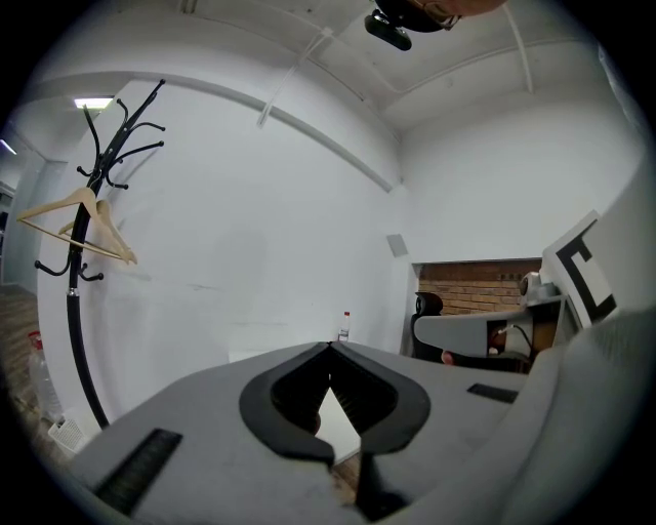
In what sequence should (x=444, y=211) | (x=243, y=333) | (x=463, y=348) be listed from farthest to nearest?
(x=444, y=211), (x=243, y=333), (x=463, y=348)

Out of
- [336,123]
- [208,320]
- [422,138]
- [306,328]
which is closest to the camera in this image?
[208,320]

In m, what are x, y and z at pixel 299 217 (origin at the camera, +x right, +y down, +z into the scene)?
(-0.177, -0.258, 0.886)

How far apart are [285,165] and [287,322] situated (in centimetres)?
92.9

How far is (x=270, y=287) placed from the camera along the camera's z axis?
76.2 centimetres

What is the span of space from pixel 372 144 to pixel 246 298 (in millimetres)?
1731

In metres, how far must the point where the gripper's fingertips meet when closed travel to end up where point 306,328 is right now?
0.844

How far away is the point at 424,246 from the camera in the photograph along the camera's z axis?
50.02 inches

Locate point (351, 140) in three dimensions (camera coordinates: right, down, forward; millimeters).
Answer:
(182, -1036, 1126)

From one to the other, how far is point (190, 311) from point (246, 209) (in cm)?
55.3

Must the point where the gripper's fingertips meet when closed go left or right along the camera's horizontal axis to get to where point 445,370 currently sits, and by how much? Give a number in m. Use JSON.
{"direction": "right", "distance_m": 0.049}

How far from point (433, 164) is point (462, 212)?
26.09 inches

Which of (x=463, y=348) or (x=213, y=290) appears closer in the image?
(x=463, y=348)

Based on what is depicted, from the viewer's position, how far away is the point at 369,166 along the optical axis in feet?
4.062

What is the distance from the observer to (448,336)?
0.343 feet

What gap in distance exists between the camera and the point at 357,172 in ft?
4.044

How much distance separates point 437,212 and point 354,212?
0.804m

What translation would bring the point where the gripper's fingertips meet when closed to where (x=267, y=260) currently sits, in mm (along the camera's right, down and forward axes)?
(-331, -55, 653)

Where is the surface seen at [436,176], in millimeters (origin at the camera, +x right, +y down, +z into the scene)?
(1069, -852, 1263)

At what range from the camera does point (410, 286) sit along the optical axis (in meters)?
1.318

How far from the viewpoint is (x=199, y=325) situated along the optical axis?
1.792ft

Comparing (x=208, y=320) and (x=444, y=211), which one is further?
(x=444, y=211)

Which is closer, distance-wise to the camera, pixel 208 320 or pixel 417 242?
pixel 208 320

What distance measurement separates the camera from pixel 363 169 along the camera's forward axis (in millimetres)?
1258

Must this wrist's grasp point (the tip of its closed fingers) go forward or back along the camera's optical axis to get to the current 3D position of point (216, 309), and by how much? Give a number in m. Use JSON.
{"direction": "forward", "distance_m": 0.493}

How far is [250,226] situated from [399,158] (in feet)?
6.327

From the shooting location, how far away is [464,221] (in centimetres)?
102.2
